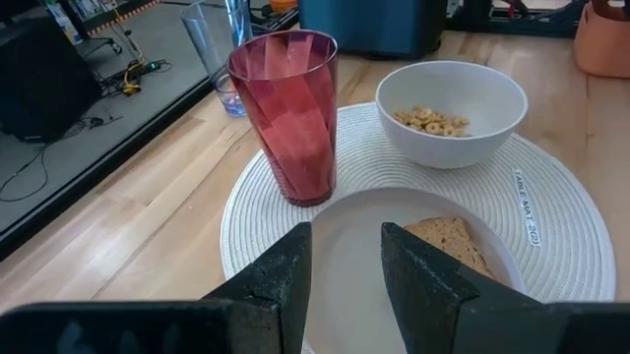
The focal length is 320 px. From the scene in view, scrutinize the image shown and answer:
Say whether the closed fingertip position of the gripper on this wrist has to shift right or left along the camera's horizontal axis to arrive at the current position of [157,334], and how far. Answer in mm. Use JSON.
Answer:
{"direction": "left", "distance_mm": 28}

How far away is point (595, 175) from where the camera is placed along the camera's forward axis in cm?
33.0

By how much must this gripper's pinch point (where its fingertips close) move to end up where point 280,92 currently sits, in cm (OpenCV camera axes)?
(-3.8, -8.4, 12.6)

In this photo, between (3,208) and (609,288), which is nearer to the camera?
(609,288)

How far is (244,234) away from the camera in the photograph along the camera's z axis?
32.7cm

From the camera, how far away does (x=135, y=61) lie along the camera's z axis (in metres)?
2.721

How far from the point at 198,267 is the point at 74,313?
296 millimetres

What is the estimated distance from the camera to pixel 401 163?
1.221 feet

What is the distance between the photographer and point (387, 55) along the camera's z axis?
540 mm

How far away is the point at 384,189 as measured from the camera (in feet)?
1.115

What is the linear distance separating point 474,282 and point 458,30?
66.1cm

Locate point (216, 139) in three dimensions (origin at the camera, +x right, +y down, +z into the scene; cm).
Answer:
(-14.4, -5.8, 45.1)

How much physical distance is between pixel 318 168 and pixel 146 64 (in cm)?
297.4

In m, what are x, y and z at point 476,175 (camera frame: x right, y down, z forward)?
(0.174, -0.005, 0.346)

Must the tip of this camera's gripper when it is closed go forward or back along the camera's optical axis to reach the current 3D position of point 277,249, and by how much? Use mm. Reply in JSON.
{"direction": "back", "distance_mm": 27}

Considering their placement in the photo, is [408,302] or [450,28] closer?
[408,302]

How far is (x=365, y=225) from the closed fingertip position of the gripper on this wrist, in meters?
0.210

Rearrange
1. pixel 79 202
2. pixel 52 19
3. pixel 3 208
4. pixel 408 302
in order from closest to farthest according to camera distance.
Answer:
pixel 408 302, pixel 79 202, pixel 3 208, pixel 52 19

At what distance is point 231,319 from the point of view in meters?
0.035

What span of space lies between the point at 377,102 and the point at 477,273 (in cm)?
29.0

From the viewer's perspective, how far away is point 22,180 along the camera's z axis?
5.975 ft

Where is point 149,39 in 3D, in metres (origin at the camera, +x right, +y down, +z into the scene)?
(-1.684, -1.405, 3.159)

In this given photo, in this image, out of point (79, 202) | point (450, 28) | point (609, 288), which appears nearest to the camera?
point (609, 288)

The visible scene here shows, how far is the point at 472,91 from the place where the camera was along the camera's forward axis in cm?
37.8

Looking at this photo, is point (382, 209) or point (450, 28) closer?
point (382, 209)

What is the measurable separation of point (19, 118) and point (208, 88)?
86.77 inches

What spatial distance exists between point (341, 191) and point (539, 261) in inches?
7.61
